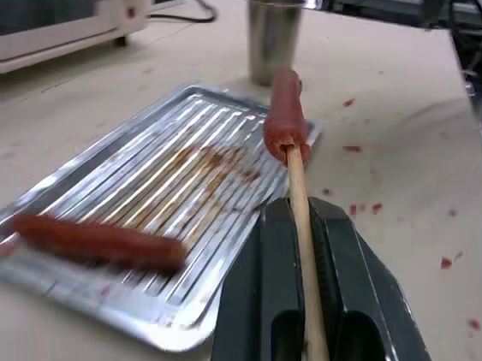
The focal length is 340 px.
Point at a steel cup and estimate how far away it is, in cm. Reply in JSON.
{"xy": [274, 33], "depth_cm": 34.1}
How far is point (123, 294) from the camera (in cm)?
16.0
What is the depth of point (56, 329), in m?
0.147
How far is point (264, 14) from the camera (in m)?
0.329
